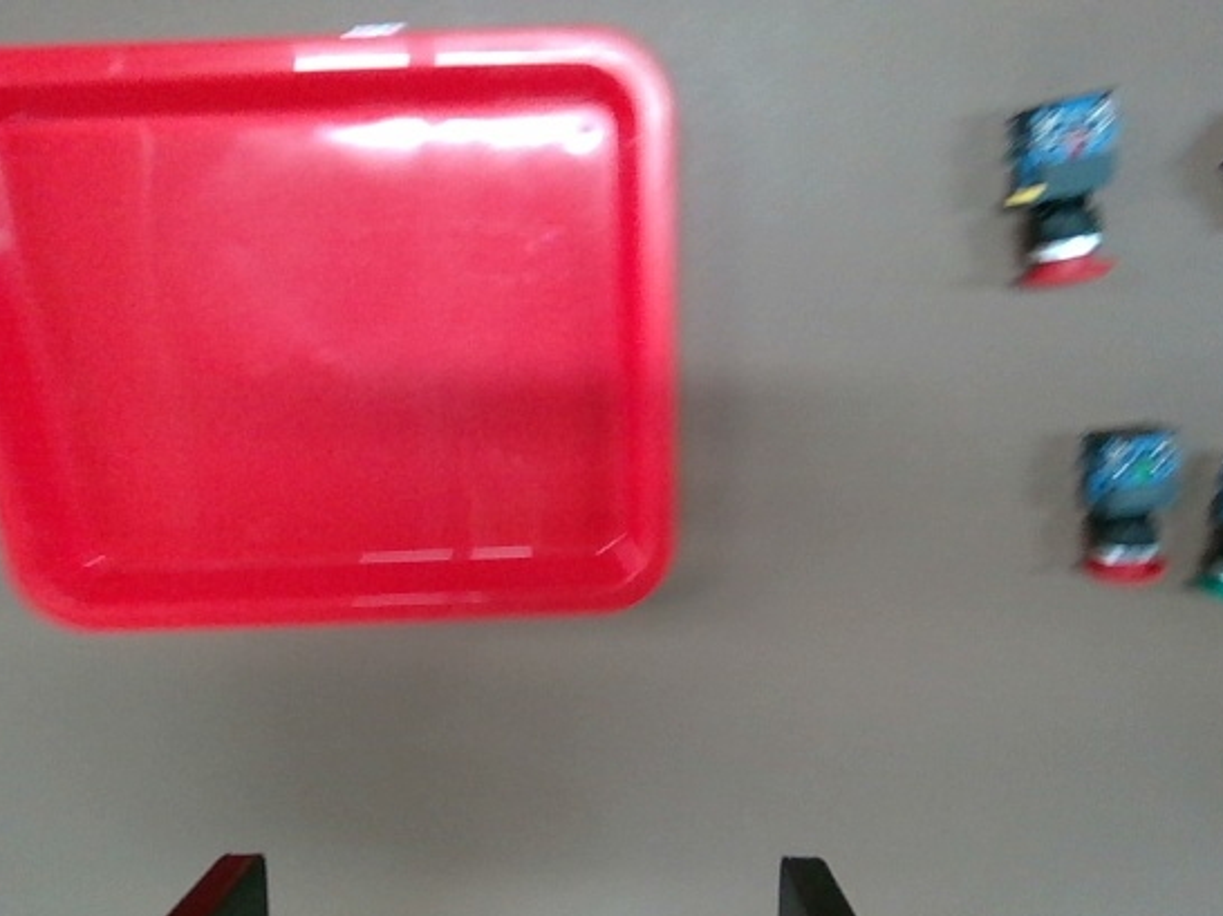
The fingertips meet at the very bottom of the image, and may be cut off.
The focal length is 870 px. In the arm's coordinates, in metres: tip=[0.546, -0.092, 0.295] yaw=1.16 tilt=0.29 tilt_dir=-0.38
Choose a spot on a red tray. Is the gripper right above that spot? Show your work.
Red tray: pixel (307, 312)
Where the gripper would land: (551, 452)
Offset right in the picture: about -0.115 m
Offset up in the picture: about 0.073 m
Picture right, in the arm's axes = (cos(yaw), sin(yaw)) = (cos(1.16), sin(1.16)) = (0.399, 0.917)
Picture up, in the arm's axes = (-sin(yaw), cos(yaw)) = (-0.917, 0.399)
Move = offset right * picture right + offset up * picture up = -0.115 * (0.399, 0.917) + 0.073 * (-0.917, 0.399) = (-0.113, -0.076) m
Goal = tip + move = (0.546, -0.092) + (-0.113, -0.076) = (0.433, -0.168) m
Length of the move = sqrt((-0.113)^2 + (-0.076)^2) = 0.136 m
Lined up (within 0.02 m)? 0.136 >= 0.02, so no
